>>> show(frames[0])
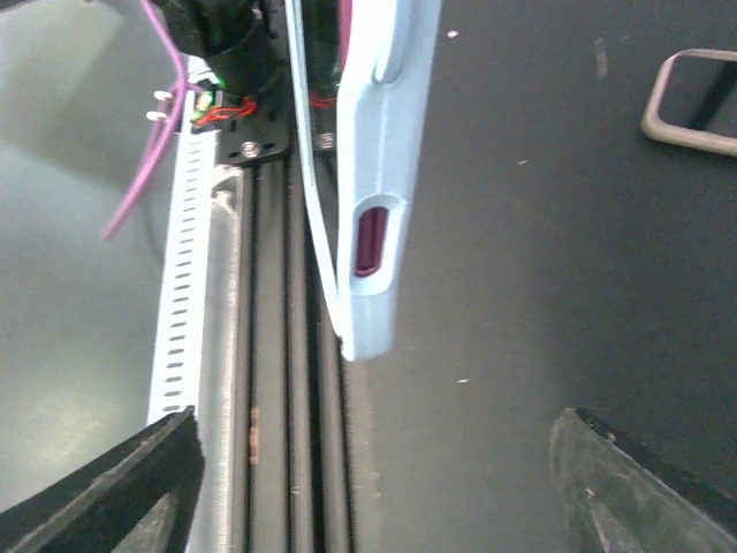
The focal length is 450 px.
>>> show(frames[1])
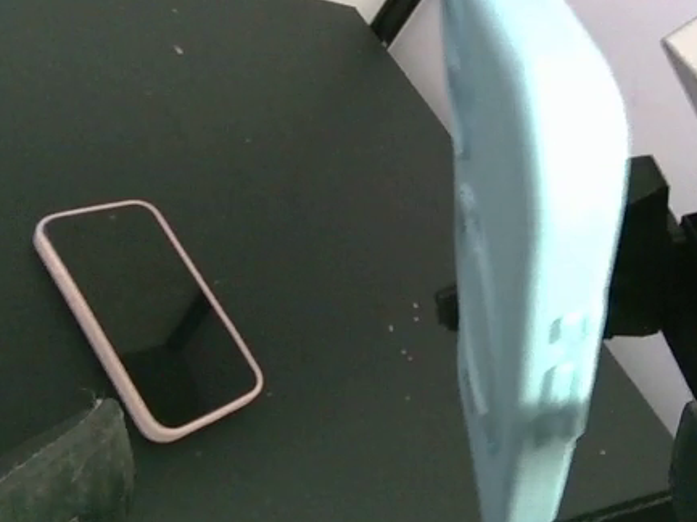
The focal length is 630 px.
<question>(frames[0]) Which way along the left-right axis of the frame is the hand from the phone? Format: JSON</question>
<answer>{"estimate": "left"}</answer>
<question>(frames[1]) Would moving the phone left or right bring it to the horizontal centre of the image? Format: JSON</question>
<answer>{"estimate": "right"}</answer>
